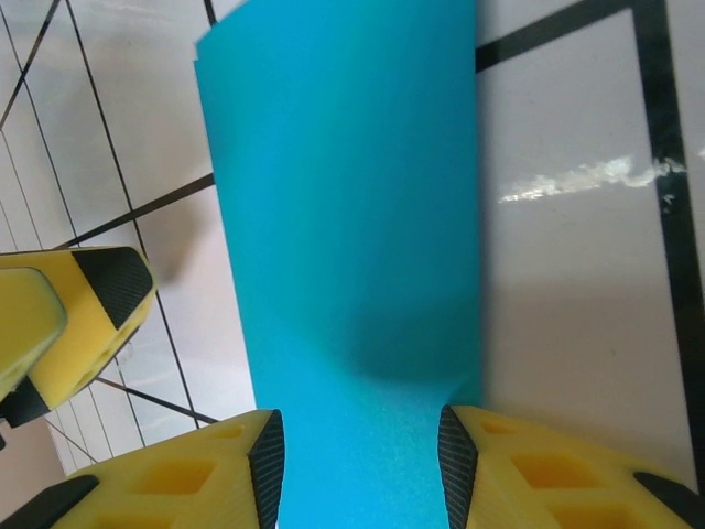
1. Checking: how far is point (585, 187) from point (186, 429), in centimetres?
Roughly 22.1 centimeters.
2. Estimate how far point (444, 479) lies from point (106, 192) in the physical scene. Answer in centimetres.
Roughly 20.6 centimeters.
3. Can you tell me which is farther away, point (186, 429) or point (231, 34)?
Point (186, 429).
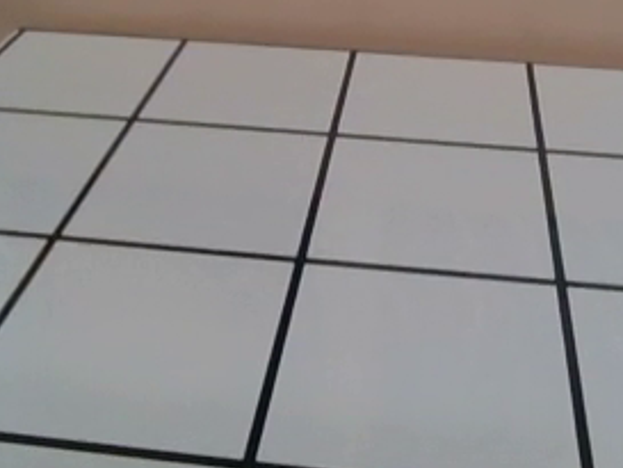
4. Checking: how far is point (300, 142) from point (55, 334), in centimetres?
Roughly 15.8 centimeters.
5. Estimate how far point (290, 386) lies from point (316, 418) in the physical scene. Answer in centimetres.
Roughly 1.6 centimeters.
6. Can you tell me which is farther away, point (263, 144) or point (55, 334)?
Point (263, 144).
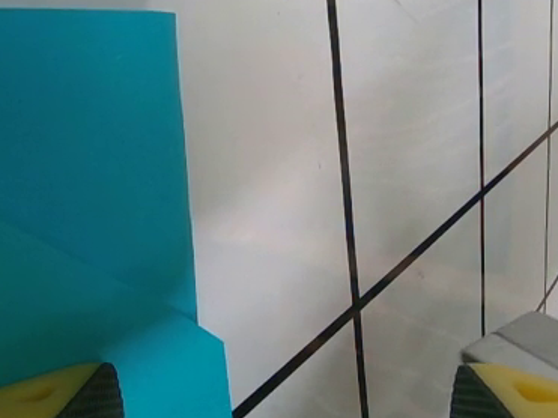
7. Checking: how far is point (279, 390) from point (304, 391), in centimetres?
Roughly 1.1 centimeters.
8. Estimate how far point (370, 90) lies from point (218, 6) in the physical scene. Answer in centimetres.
Roughly 6.2 centimeters.
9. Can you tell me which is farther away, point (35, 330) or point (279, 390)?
Point (279, 390).
